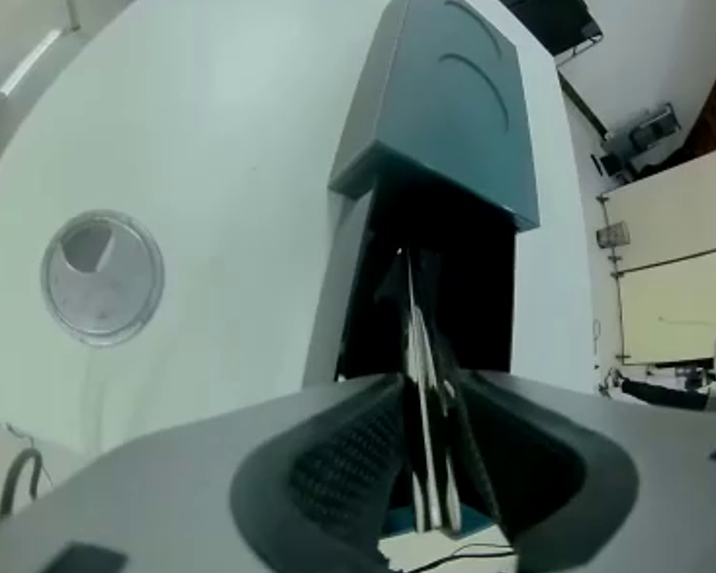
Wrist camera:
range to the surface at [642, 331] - 222 centimetres.
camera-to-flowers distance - Not in this picture.
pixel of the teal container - [447, 106]
